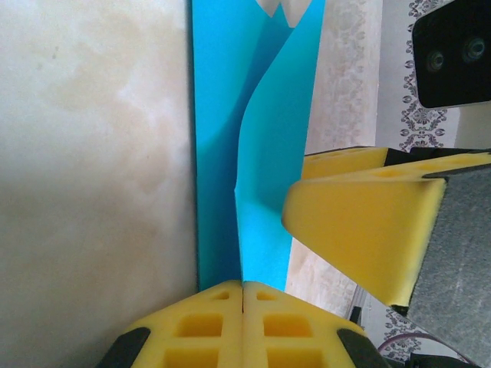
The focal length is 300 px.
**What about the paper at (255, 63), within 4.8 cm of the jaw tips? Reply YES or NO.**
NO

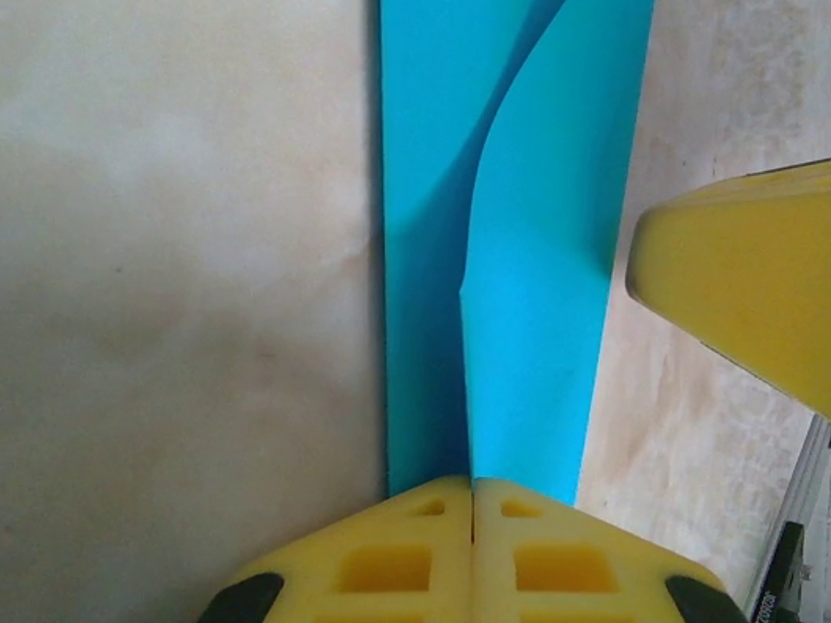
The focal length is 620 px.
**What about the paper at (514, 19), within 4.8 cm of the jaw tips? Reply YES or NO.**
NO

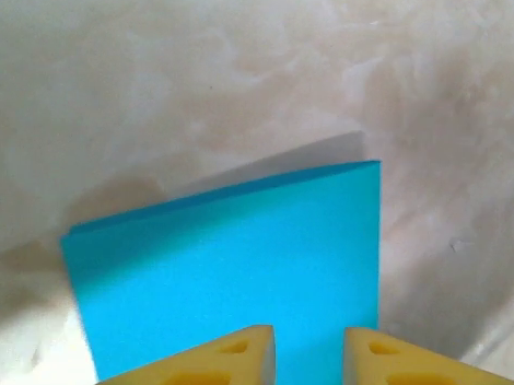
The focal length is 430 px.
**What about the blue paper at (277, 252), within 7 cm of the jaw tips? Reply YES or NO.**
YES

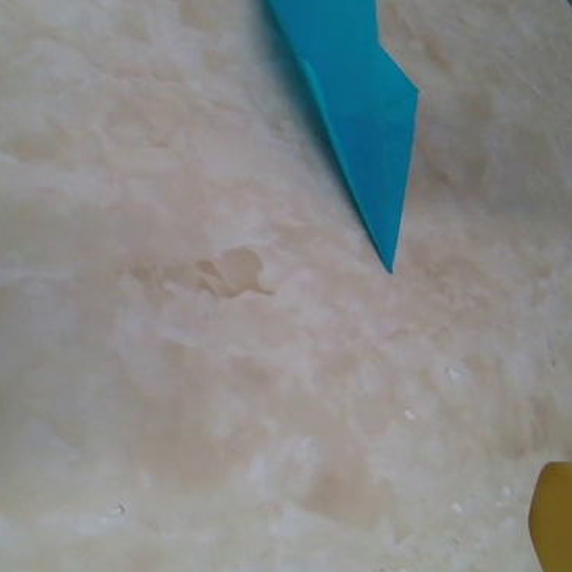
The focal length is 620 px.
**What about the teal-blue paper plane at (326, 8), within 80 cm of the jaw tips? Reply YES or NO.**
YES

